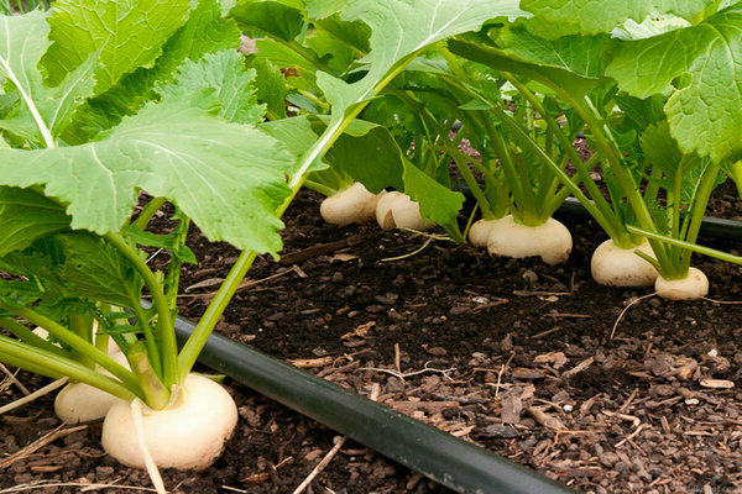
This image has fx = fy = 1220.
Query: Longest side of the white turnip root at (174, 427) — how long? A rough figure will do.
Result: 8 centimetres
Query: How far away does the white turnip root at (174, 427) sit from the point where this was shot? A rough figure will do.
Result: 67 centimetres
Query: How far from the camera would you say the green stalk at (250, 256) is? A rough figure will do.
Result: 67 centimetres
